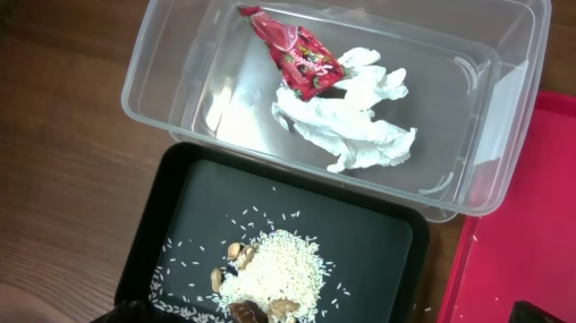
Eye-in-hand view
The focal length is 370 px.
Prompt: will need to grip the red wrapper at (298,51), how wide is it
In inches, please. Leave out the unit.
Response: 1.8

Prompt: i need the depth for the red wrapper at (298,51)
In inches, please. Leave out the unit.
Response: 14.8

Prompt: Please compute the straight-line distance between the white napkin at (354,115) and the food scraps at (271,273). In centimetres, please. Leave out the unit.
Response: 17.8

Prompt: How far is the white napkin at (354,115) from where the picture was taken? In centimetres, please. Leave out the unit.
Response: 34.4

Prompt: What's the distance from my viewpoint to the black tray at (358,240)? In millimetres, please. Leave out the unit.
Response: 372

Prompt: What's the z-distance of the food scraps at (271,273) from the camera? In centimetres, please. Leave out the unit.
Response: 37.3

